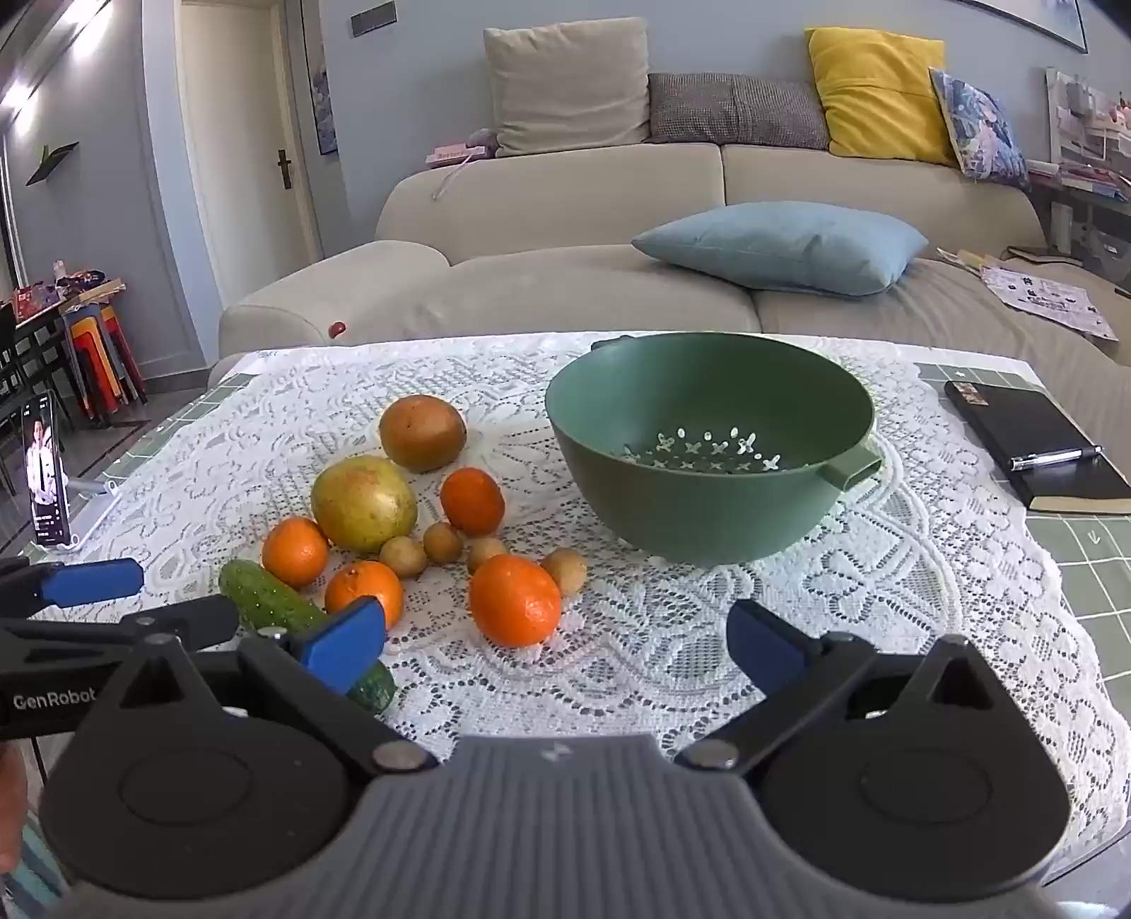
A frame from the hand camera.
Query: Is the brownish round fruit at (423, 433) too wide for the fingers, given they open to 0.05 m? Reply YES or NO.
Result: YES.
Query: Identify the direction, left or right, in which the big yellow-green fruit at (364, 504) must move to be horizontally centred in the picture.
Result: Right.
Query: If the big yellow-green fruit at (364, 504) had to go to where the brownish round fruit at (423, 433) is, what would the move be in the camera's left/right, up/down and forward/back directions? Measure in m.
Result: Right 0.016 m, then up 0.048 m, then forward 0.081 m.
